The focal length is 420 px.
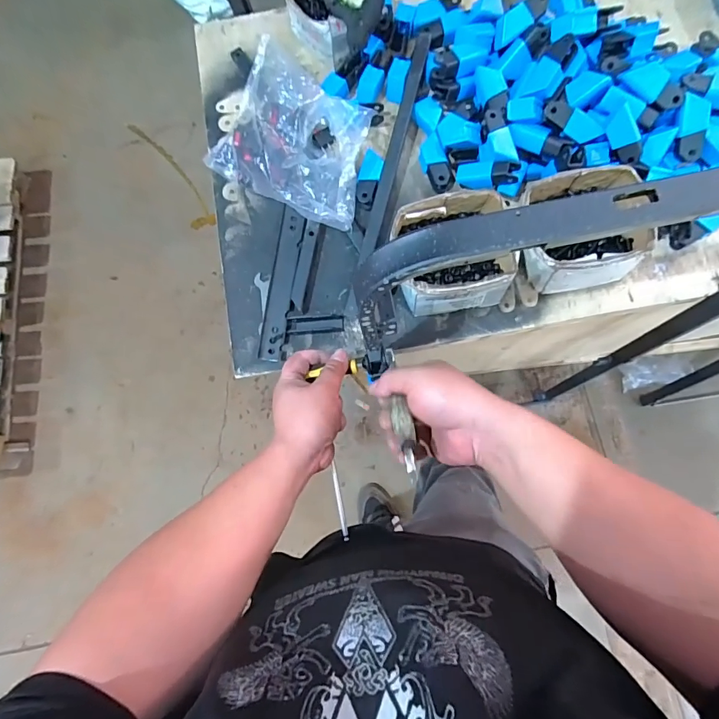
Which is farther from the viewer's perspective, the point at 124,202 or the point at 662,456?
the point at 124,202

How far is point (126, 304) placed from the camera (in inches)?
59.13

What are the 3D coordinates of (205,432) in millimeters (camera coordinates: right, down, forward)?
(-510, 243, 1394)

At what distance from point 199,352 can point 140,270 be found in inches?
14.94

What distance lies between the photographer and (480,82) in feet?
2.116

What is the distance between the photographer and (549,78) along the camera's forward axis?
588 millimetres

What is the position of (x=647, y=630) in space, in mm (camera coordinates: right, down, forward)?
(196, 184, 287)

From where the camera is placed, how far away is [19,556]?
4.556ft

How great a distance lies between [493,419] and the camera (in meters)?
0.345

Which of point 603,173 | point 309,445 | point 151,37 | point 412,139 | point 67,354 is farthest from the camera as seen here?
point 151,37

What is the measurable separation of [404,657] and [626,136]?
671 mm

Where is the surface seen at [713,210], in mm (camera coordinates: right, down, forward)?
(246, -104, 293)

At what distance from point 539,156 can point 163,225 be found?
1.306 m

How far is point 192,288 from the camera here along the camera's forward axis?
1.481m

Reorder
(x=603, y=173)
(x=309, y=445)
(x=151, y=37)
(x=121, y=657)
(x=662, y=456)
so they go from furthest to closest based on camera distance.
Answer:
(x=151, y=37)
(x=662, y=456)
(x=603, y=173)
(x=309, y=445)
(x=121, y=657)

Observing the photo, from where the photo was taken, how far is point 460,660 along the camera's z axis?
0.802ft

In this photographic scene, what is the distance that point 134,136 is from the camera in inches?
64.97

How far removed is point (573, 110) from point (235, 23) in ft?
1.916

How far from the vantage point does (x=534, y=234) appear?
291 millimetres

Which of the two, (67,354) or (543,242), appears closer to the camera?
(543,242)

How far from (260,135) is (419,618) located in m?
0.631

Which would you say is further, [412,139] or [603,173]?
[412,139]

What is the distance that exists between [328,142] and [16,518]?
1572 mm
